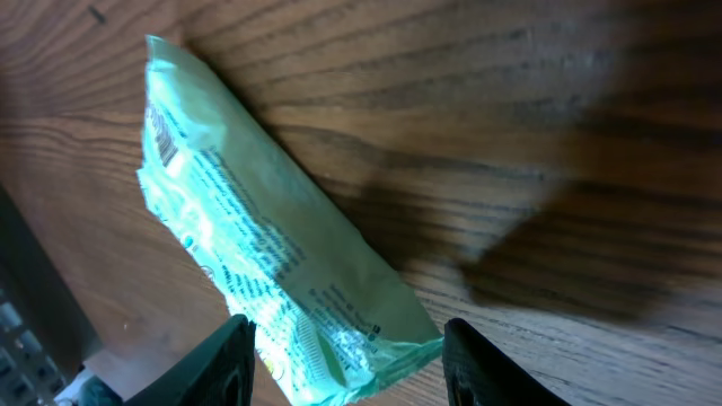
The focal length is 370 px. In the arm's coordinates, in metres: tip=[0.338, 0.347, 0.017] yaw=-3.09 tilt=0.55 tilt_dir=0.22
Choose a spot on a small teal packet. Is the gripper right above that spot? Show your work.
Small teal packet: pixel (346, 332)
Spot straight below the gripper: (365, 325)
Gap right in the image ≈ -0.004 m
Gap up in the image ≈ -0.002 m
Image right, in the arm's axes = (cos(yaw), sin(yaw)) = (cos(-3.09), sin(-3.09)) = (-0.999, -0.052)
Image up, in the arm's axes = (-sin(yaw), cos(yaw)) = (0.052, -0.999)
Move = gap right · image right + gap up · image up = -0.004 · (-0.999, -0.052) + (-0.002) · (0.052, -0.999) = (0.004, 0.002) m
New position = tip + move = (0.338, 0.347) + (0.004, 0.002) = (0.342, 0.349) m
Distance to move = √(0.004² + 0.002²) = 0.004 m
Lined up (within 0.02 m)? 0.004 < 0.02, so yes
